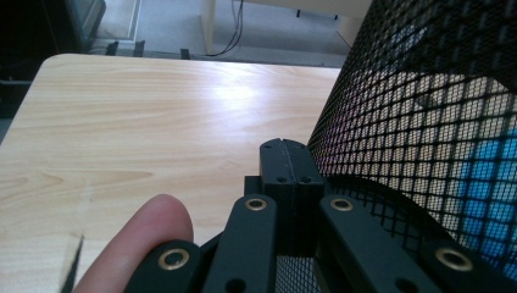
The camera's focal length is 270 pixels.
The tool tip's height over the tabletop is 13.0 cm.
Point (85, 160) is 0.0 cm above the tabletop.
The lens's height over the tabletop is 21.5 cm.
